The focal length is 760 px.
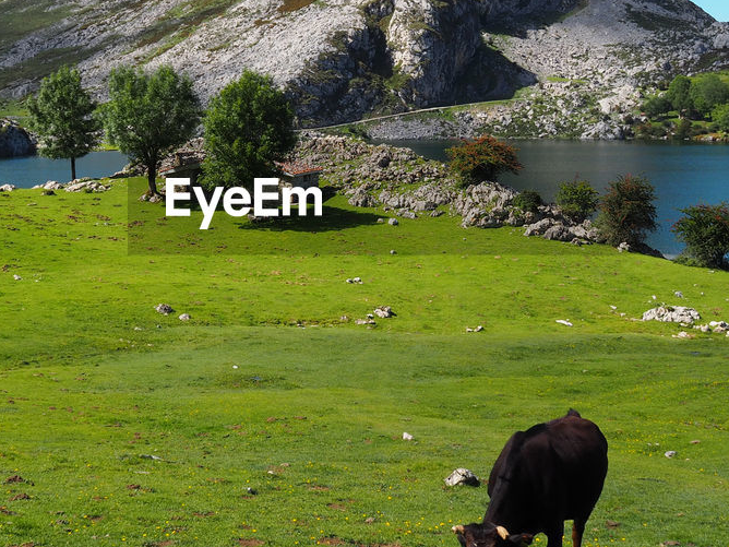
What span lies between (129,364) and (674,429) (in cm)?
2809

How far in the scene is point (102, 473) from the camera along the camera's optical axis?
24.6 m

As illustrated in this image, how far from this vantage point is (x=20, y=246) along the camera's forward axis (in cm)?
6954

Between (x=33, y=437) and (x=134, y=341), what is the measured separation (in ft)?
65.6

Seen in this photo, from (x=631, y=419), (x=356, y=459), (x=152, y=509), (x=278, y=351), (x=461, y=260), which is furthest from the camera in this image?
(x=461, y=260)

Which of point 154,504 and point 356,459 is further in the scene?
point 356,459

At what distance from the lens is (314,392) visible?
39460mm

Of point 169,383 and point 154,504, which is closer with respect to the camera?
point 154,504

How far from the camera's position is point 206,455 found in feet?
92.6

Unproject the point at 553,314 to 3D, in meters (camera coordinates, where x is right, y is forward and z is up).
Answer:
(14.88, 61.48, -3.16)

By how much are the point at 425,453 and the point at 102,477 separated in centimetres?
1148

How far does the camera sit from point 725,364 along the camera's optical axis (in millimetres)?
42602

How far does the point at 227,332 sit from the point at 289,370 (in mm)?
9765

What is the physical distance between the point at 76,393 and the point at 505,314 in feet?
112

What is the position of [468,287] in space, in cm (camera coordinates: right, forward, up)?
(881, 6588, -111)

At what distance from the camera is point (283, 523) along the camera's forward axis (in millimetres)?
20831

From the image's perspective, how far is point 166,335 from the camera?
49878mm

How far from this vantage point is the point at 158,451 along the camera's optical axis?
28.4m

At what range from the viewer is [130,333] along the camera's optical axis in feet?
163

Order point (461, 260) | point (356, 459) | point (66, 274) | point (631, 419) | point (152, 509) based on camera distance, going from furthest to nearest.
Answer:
1. point (461, 260)
2. point (66, 274)
3. point (631, 419)
4. point (356, 459)
5. point (152, 509)

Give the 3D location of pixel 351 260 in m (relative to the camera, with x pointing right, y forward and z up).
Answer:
(-1.33, 75.88, 1.38)

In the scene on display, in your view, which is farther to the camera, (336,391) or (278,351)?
(278,351)

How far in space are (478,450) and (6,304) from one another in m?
36.4
